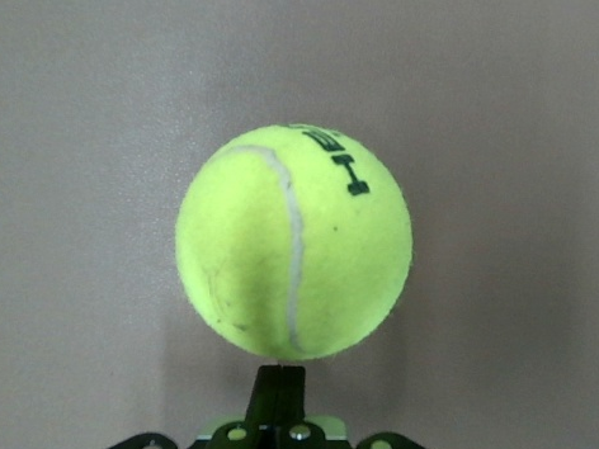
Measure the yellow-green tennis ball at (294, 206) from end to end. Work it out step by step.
True span ≈ 6.1 cm
Edge pixels: (294, 124), (294, 359)
Span in pixels = 359 − 124 = 235 px
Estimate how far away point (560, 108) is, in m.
0.175
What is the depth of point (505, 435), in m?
0.177
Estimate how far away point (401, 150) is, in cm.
17.4
